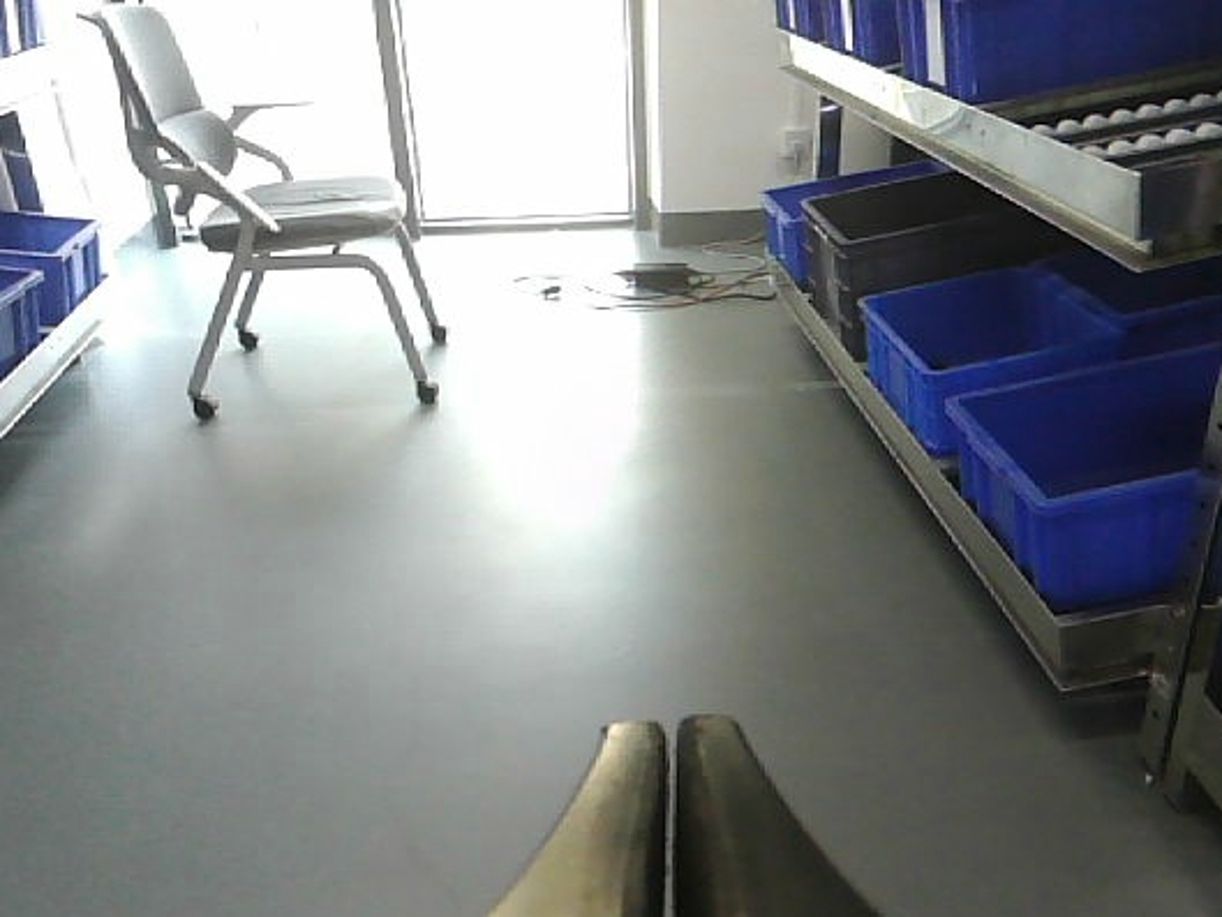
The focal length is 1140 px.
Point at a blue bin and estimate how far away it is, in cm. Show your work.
Position in the image: (992, 329)
Edge pixels: (883, 391), (1061, 284)
Size in the image = √((1061 − 883)² + (391 − 284)²) = 208 px
Actual size ≈ 35.8 cm
Depth = focal length × actual size / size in the image = 1140 × 35.8 / 208 = 196.2 cm
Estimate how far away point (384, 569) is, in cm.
204.5
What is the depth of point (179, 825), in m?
1.49
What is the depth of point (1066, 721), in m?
1.61
